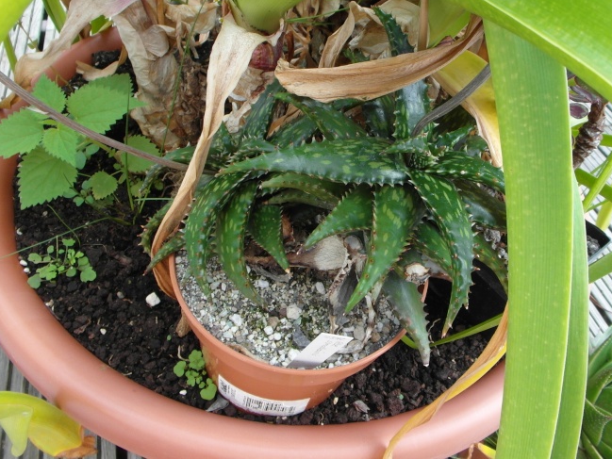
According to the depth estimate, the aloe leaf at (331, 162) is 35.9 centimetres from the camera.
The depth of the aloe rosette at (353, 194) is 37.2 centimetres.
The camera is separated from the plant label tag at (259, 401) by 42.9 centimetres.
